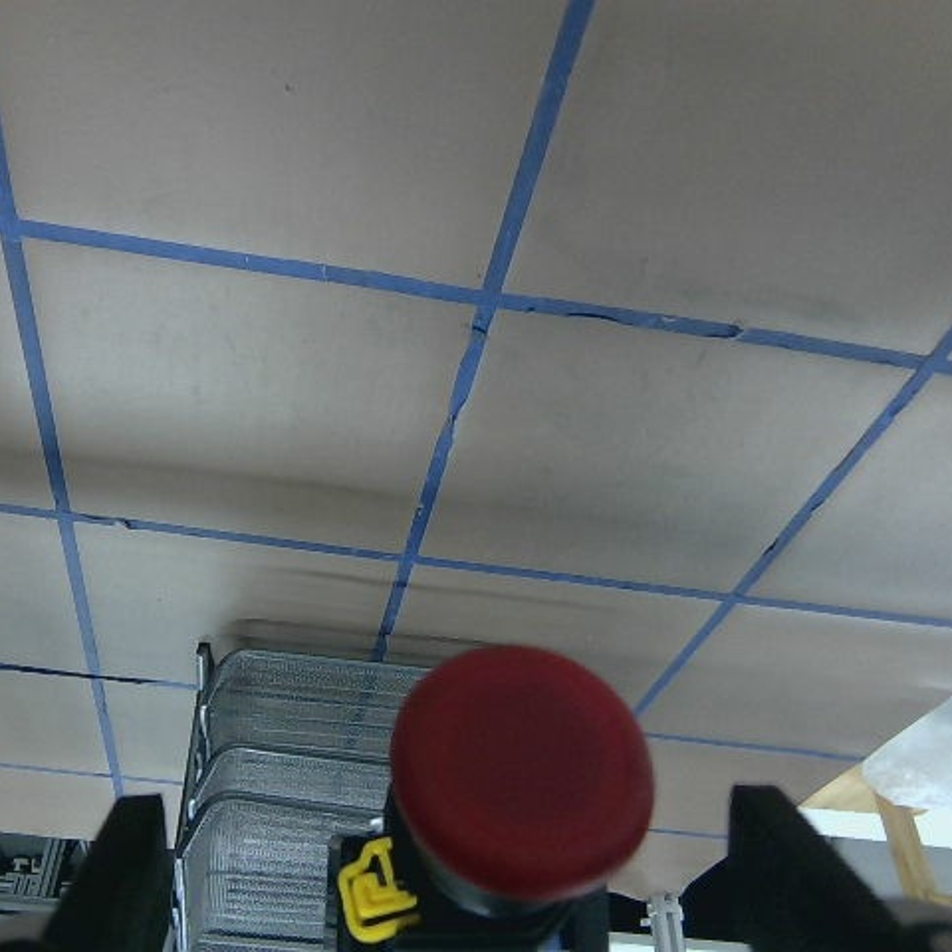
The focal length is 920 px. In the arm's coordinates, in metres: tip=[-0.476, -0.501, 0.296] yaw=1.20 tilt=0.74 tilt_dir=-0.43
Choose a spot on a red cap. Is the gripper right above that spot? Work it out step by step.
Red cap: pixel (518, 754)
Where the gripper would land: (439, 37)
Error right in the picture ≈ 0.011 m
Error up in the picture ≈ 0.022 m, after correcting for the viewing angle (in raw pixels, the point is below the landing spot)
Picture right, in the arm's axes = (cos(yaw), sin(yaw)) = (cos(1.20), sin(1.20)) = (0.362, 0.932)
Picture up, in the arm's axes = (-sin(yaw), cos(yaw)) = (-0.932, 0.362)
Move = error right × picture right + error up × picture up = 0.011 × (0.362, 0.932) + 0.022 × (-0.932, 0.362) = (-0.017, 0.018) m
New position = tip + move = (-0.476, -0.501) + (-0.017, 0.018) = (-0.493, -0.483) m
Distance to move = √((-0.017)² + 0.018²) = 0.025 m
Lined up (within 0.02 m)? 0.025 ≥ 0.02, so no
